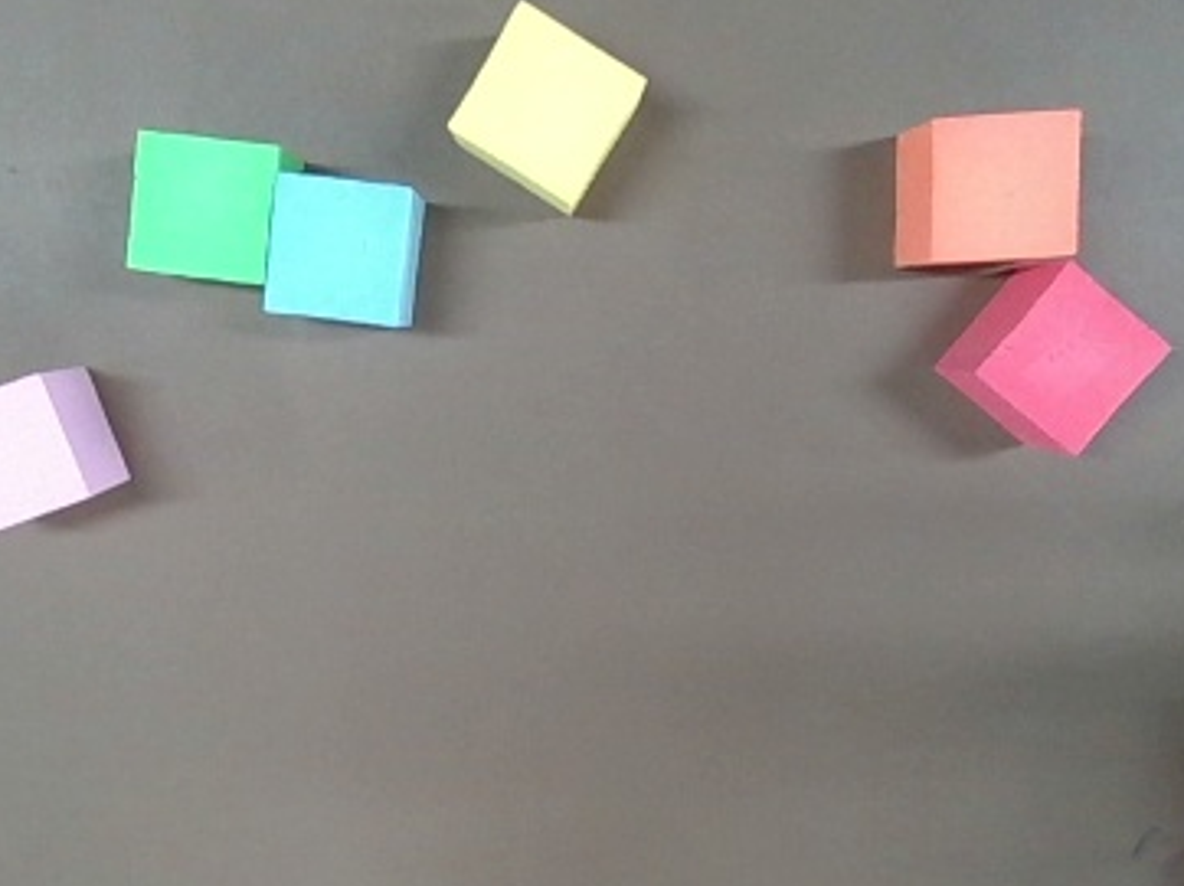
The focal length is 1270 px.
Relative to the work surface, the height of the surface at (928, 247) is 2.1 inches.
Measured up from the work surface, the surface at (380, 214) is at 2.4 inches.
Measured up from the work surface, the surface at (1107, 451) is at 0.0 inches.
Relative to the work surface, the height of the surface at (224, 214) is 2.4 inches.
